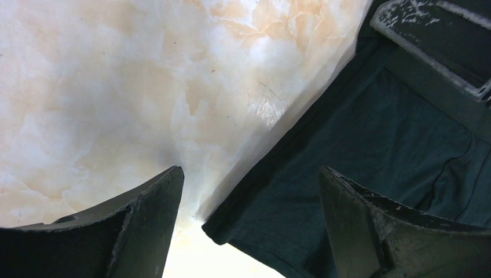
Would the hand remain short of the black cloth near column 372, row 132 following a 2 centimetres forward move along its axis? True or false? true
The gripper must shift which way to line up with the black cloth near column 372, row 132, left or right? right
